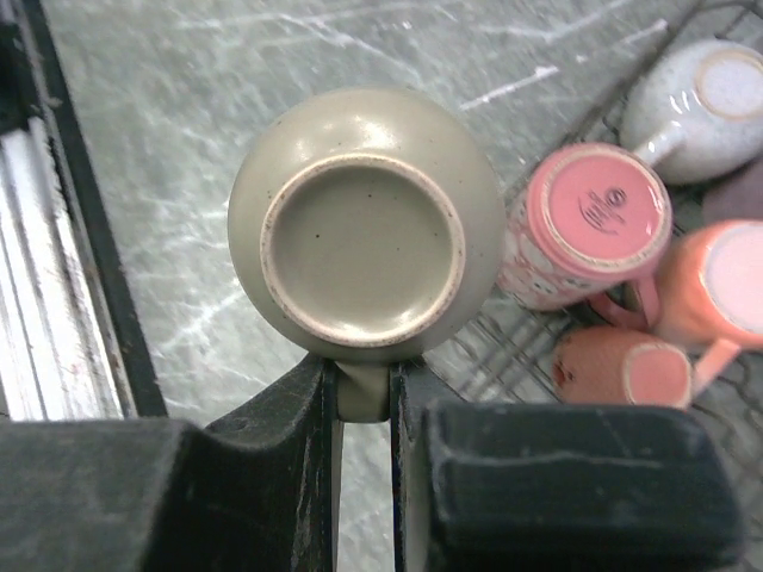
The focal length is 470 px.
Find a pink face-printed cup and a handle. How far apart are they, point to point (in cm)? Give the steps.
Pink face-printed cup: pixel (589, 225), depth: about 26.9 cm
Handle: pixel (724, 350), depth: about 29.2 cm
Difference across the image: about 12.2 cm
Depth difference = 29.2 - 26.9 = 2.3 cm
Straight-line distance = sqrt(difference across the image^2 + depth difference^2) = sqrt(12.2^2 + 2.3^2) = 12.4 cm
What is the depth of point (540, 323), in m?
0.383
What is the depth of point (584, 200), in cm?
27.3
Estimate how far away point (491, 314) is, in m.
0.387
